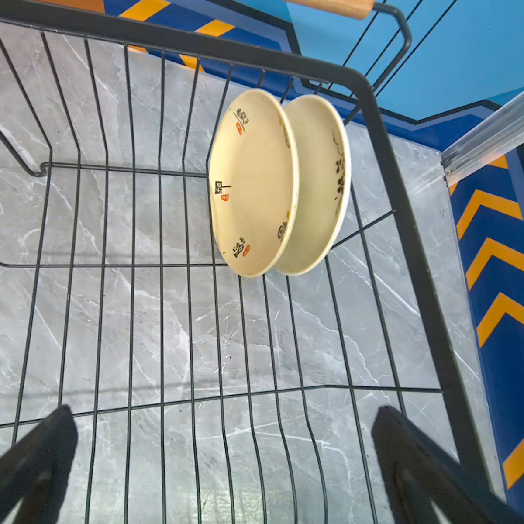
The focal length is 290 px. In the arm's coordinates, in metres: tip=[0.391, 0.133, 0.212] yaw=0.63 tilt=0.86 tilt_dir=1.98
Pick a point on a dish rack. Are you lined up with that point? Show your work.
Dish rack: at (217, 55)
Spot straight below the gripper: (175, 390)
Error right in the picture ~ 0.008 m
Error up in the picture ~ 0.221 m
Picture right, in the arm's axes = (cos(yaw), sin(yaw)) = (cos(0.63), sin(0.63)) = (0.808, 0.589)
Picture up, in the arm's axes = (-sin(yaw), cos(yaw)) = (-0.589, 0.808)
Move = error right * picture right + error up * picture up = 0.008 * (0.808, 0.589) + 0.221 * (-0.589, 0.808) = (-0.124, 0.183) m
Goal = tip + move = (0.391, 0.133) + (-0.124, 0.183) = (0.267, 0.316) m
Length of the move = sqrt((-0.124)**2 + 0.183**2) = 0.221 m
Lined up (within 0.02 m)? 0.221 >= 0.02, so no
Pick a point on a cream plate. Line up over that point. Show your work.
Cream plate: at (252, 177)
Spot straight below the gripper: (175, 390)
Error right in the picture ~ 0.060 m
Error up in the picture ~ 0.183 m
Picture right, in the arm's axes = (cos(yaw), sin(yaw)) = (cos(0.63), sin(0.63)) = (0.808, 0.589)
Picture up, in the arm's axes = (-sin(yaw), cos(yaw)) = (-0.589, 0.808)
Move = error right * picture right + error up * picture up = 0.060 * (0.808, 0.589) + 0.183 * (-0.589, 0.808) = (-0.059, 0.183) m
Goal = tip + move = (0.391, 0.133) + (-0.059, 0.183) = (0.332, 0.316) m
Length of the move = sqrt((-0.059)**2 + 0.183**2) = 0.192 m
Lined up before moving (within 0.02 m)? 0.192 >= 0.02, so no
